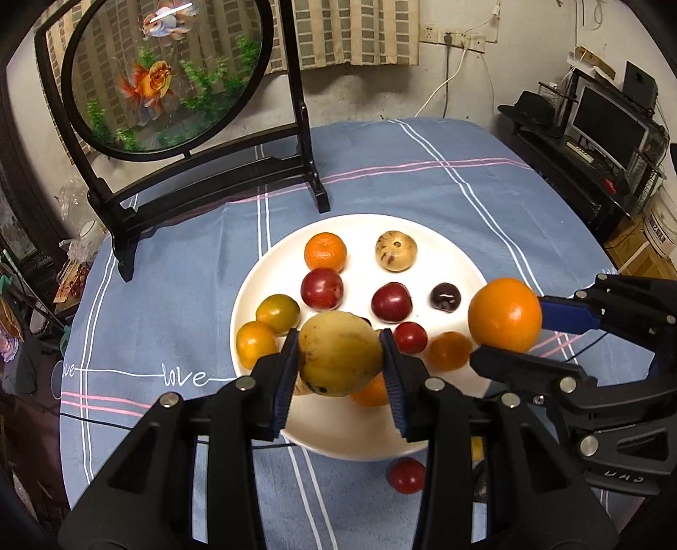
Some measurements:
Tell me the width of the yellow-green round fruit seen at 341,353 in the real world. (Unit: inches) 1.3 in.
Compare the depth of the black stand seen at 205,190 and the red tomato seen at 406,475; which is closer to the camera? The red tomato.
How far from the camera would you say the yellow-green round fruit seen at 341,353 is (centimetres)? 9.6 cm.
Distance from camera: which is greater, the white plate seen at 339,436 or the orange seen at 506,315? The white plate.
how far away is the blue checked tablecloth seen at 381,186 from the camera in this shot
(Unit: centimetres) 37.6 cm.
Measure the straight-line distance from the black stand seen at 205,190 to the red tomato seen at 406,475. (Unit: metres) 0.433 m.
